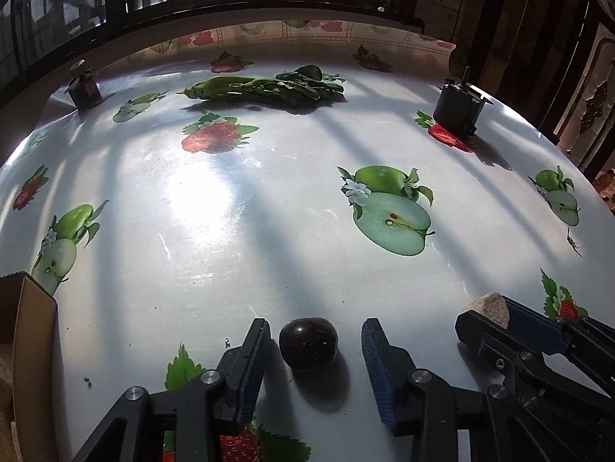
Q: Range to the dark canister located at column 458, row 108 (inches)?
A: 10.1 in
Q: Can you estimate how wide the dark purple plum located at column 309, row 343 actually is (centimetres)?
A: 2.5 cm
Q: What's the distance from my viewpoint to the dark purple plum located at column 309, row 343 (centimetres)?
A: 10.6 cm
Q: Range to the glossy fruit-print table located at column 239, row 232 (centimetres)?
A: 16.1 cm
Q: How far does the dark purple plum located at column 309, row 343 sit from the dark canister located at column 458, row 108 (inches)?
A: 12.5 in
